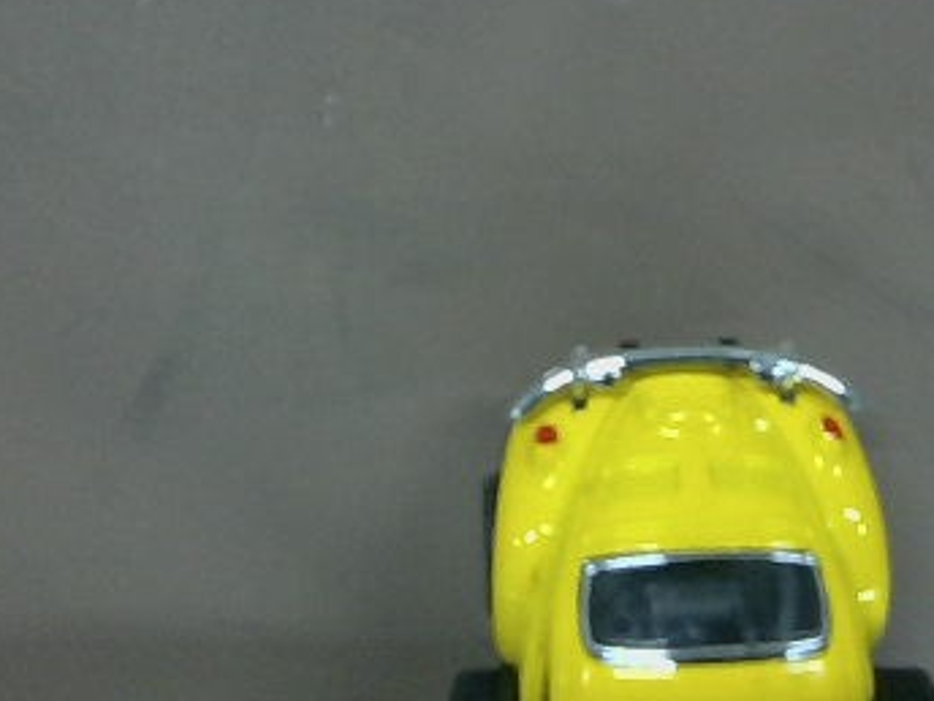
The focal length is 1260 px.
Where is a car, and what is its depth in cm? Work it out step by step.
Position in the image: (685, 539)
Edge pixels: (498, 641), (875, 641)
Span in the image = 875 - 498 = 377 px
Physical span ≈ 4.3 cm
Distance from the camera = focal length · physical span / span in the image = 1260 · 4.3 / 377 = 14.4 cm
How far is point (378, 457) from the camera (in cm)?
16.7
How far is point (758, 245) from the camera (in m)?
0.164
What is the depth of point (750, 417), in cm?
14.9
